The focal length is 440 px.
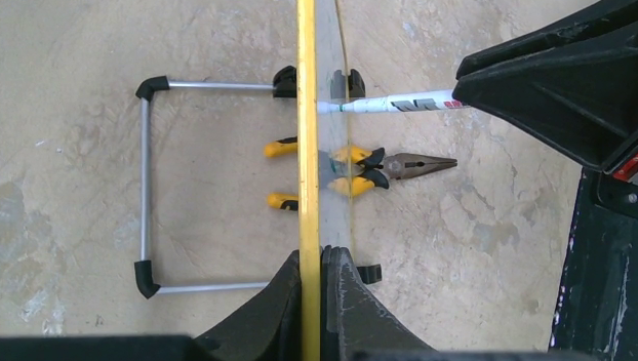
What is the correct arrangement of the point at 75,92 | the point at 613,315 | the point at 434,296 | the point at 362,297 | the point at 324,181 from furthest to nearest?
the point at 613,315
the point at 434,296
the point at 75,92
the point at 324,181
the point at 362,297

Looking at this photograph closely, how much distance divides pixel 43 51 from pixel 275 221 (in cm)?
20.4

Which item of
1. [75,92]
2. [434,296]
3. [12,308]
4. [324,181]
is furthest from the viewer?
[434,296]

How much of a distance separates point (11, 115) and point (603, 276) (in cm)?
49.6

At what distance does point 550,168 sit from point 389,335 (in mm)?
382

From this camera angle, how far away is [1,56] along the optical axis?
0.32 meters

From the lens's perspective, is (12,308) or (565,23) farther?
(12,308)

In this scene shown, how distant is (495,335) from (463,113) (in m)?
0.19

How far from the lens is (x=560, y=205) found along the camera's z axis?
0.39 m

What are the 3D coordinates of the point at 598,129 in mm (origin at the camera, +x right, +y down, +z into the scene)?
(129, -24, 195)

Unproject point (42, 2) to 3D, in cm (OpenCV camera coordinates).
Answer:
(-20.0, -12.9, 33.0)

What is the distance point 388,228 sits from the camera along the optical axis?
35.5 cm

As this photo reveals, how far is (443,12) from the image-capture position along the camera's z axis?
1.316 ft

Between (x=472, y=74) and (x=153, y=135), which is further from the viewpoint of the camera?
(x=153, y=135)

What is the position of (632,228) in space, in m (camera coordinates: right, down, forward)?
(0.300, 0.046, 0.400)

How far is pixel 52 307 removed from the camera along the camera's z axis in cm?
29.9

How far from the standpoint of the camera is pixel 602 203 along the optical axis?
1.295ft

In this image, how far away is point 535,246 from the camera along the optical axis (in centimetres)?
38.2

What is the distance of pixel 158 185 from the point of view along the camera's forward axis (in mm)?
325

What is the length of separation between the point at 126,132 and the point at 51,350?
0.32 meters

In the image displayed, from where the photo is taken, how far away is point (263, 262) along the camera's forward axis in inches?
13.03

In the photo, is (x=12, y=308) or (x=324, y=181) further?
(x=12, y=308)

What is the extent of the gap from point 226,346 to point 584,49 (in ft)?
0.60
